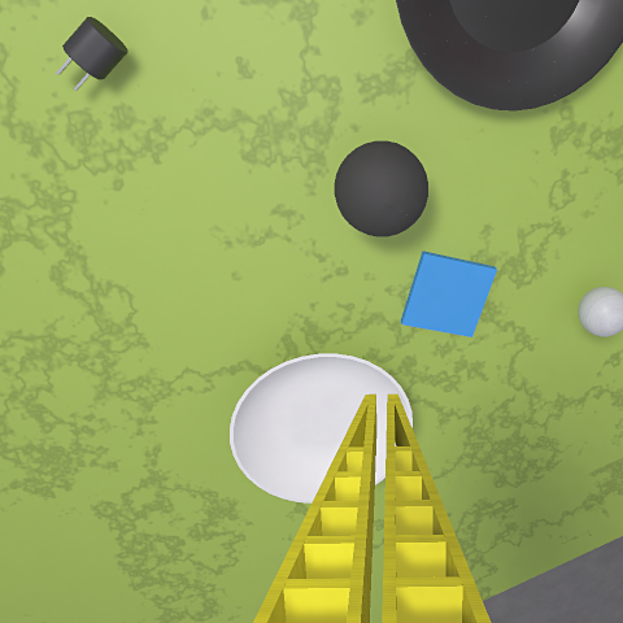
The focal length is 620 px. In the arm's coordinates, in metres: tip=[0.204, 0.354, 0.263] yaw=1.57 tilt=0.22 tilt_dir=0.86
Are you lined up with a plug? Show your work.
Plug: at (94, 49)
Spot straight below the gripper: (311, 148)
Offset right in the image ≈ -0.128 m
Offset up in the image ≈ 0.071 m
Image right, in the arm's axes = (cos(yaw), sin(yaw)) = (cos(1.57), sin(1.57)) = (0.001, 1.000)
Image up, in the arm's axes = (-sin(yaw), cos(yaw)) = (-1.000, 0.001)
Move = offset right × image right + offset up × image up = -0.128 × (0.001, 1.000) + 0.071 × (-1.000, 0.001) = (-0.071, -0.128) m
Goal = tip + move = (0.204, 0.354) + (-0.071, -0.128) = (0.133, 0.226) m
Distance to move = √((-0.071)² + (-0.128)²) = 0.146 m
Lined up (within 0.02 m)? 0.146 ≥ 0.02, so no
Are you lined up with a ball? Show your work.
Ball: at (380, 188)
Spot straight below the gripper: (311, 148)
Offset right in the image ≈ 0.040 m
Offset up in the image ≈ -0.016 m
Image right, in the arm's axes = (cos(yaw), sin(yaw)) = (cos(1.57), sin(1.57)) = (0.001, 1.000)
Image up, in the arm's axes = (-sin(yaw), cos(yaw)) = (-1.000, 0.001)
Move = offset right × image right + offset up × image up = 0.040 × (0.001, 1.000) + (-0.016) × (-1.000, 0.001) = (0.016, 0.040) m
Goal = tip + move = (0.204, 0.354) + (0.016, 0.040) = (0.220, 0.394) m
Distance to move = √(0.016² + 0.040²) = 0.043 m
Lined up (within 0.02 m)? 0.043 ≥ 0.02, so no
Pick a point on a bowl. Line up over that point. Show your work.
Bowl: at (306, 421)
Spot straight below the gripper: (311, 148)
Offset right in the image ≈ -0.022 m
Offset up in the image ≈ -0.237 m
Image right, in the arm's axes = (cos(yaw), sin(yaw)) = (cos(1.57), sin(1.57)) = (0.001, 1.000)
Image up, in the arm's axes = (-sin(yaw), cos(yaw)) = (-1.000, 0.001)
Move = offset right × image right + offset up × image up = -0.022 × (0.001, 1.000) + (-0.237) × (-1.000, 0.001) = (0.237, -0.022) m
Goal = tip + move = (0.204, 0.354) + (0.237, -0.022) = (0.441, 0.332) m
Distance to move = √(0.237² + (-0.022)²) = 0.238 m
Lined up before the move (within 0.02 m)? 0.238 ≥ 0.02, so no
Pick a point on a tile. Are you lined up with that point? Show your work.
Tile: at (448, 293)
Spot straight below the gripper: (311, 148)
Offset right in the image ≈ 0.103 m
Offset up in the image ≈ -0.123 m
Image right, in the arm's axes = (cos(yaw), sin(yaw)) = (cos(1.57), sin(1.57)) = (0.001, 1.000)
Image up, in the arm's axes = (-sin(yaw), cos(yaw)) = (-1.000, 0.001)
Move = offset right × image right + offset up × image up = 0.103 × (0.001, 1.000) + (-0.123) × (-1.000, 0.001) = (0.123, 0.103) m
Goal = tip + move = (0.204, 0.354) + (0.123, 0.103) = (0.327, 0.457) m
Distance to move = √(0.123² + 0.103²) = 0.160 m
Lined up (within 0.02 m)? 0.160 ≥ 0.02, so no
